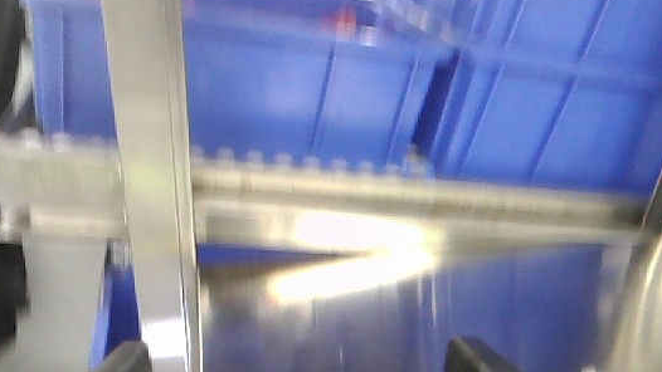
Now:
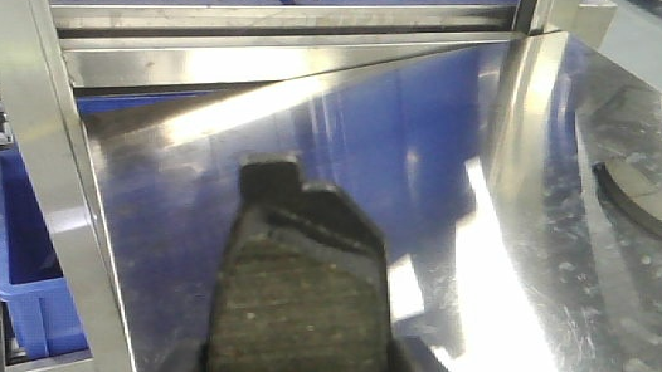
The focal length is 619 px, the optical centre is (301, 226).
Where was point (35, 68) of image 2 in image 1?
[167, 221]
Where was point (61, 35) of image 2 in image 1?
[194, 191]
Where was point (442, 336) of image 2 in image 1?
out of view
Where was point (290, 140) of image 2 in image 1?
[393, 320]
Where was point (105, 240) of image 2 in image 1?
out of view
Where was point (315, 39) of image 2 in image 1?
[433, 217]
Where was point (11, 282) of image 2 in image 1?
out of view
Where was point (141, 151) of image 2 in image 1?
[248, 312]
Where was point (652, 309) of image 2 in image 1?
out of view
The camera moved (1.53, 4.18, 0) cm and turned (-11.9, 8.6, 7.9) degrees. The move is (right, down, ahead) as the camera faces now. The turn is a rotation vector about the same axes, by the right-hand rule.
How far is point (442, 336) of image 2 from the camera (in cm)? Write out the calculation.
Match in image 1: out of view, so can't triangulate
Estimated depth: about 43.2 cm
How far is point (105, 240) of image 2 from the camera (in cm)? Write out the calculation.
Match in image 1: out of view, so can't triangulate
Estimated depth: about 50.5 cm
